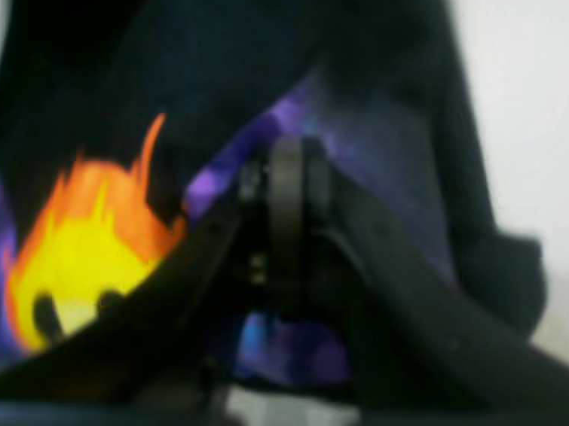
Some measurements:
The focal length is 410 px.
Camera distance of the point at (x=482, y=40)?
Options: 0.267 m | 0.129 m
0.129 m
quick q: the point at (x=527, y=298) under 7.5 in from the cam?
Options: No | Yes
Yes
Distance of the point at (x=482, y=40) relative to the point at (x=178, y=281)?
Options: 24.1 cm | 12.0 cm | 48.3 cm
12.0 cm
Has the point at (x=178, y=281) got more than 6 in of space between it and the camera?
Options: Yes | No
No
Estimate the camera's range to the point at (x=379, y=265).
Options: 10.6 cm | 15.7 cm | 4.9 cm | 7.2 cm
7.2 cm
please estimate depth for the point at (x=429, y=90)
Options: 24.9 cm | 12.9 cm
12.9 cm
